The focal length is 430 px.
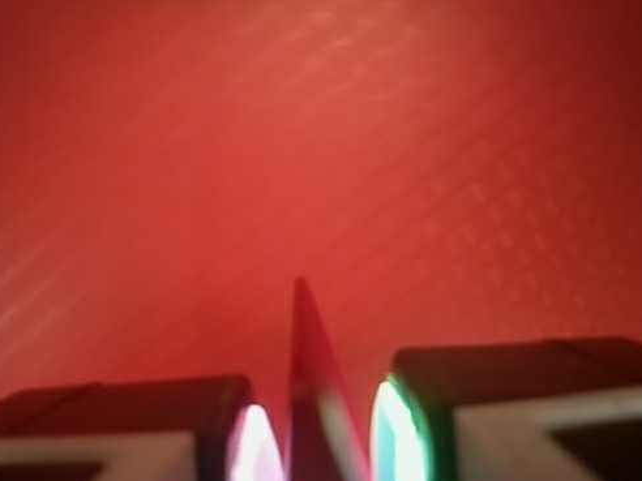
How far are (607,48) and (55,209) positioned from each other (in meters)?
0.157

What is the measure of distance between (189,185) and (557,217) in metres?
0.105

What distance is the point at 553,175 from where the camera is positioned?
12.2 centimetres

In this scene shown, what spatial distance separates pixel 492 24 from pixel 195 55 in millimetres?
79

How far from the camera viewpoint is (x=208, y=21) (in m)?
0.107

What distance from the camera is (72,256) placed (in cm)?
11.2

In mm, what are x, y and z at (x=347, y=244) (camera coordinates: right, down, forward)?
(7, 1, 121)

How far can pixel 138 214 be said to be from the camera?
0.370 feet

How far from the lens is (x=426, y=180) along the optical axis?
4.74 inches

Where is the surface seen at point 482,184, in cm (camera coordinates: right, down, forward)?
(4.6, -1.6, 12.2)

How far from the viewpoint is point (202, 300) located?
0.118 meters

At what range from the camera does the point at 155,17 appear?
10.5cm

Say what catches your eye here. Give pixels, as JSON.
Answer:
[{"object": "wedge", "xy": [316, 393]}]

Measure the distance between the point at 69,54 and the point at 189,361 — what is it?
8.6 cm

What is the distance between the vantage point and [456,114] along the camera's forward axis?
0.118m
